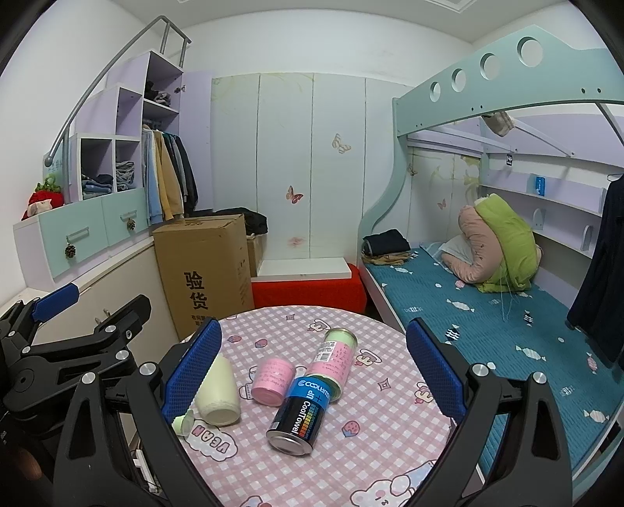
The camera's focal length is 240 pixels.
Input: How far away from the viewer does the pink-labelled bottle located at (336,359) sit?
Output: ~36.5 centimeters.
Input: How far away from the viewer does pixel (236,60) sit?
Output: ~134.0 centimeters.
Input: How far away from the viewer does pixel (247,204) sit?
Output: ~172.4 centimeters.
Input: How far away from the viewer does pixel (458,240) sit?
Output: ~145.7 centimeters.
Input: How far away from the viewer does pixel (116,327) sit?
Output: ~9.1 centimeters.
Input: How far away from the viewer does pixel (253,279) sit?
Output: ~156.0 centimeters.
